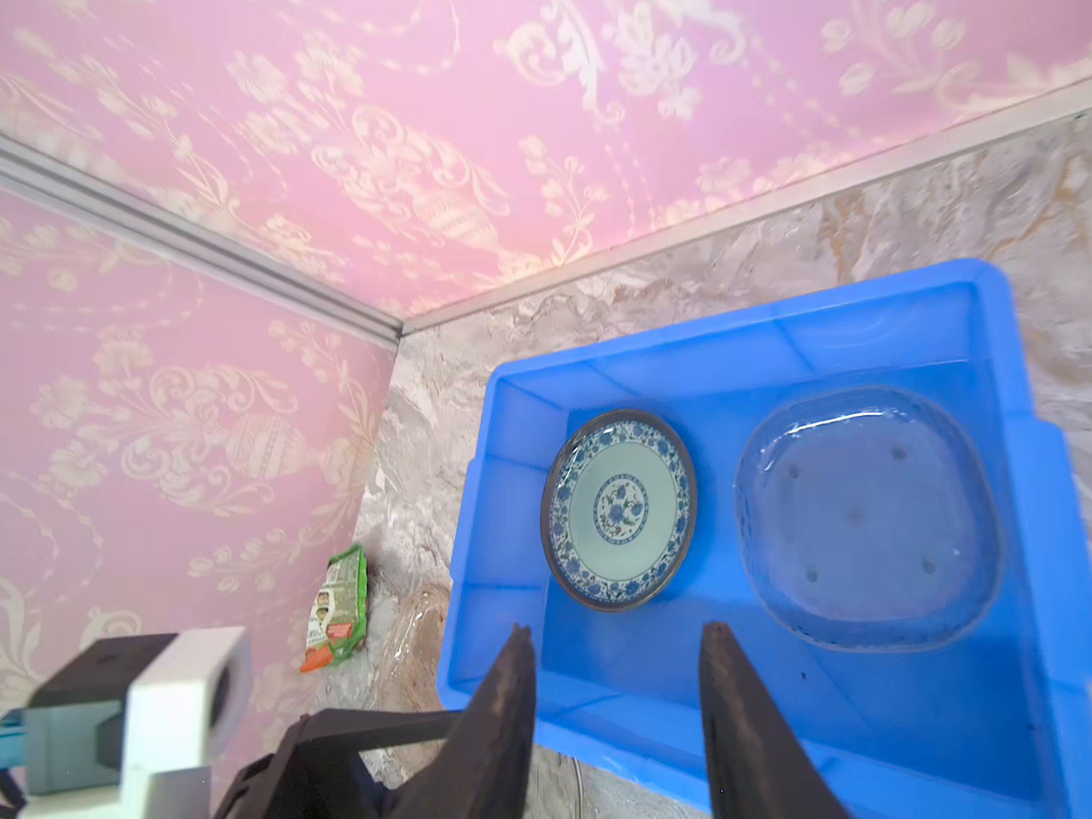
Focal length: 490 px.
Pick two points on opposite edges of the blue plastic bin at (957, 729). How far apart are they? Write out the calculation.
Real size ≈ 36.7 cm
Opposite edges: (456, 539), (1085, 539)
Size in pixels = 1085 − 456 = 629 px
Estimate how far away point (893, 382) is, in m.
0.32
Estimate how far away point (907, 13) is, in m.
0.30
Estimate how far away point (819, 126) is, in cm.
38.5
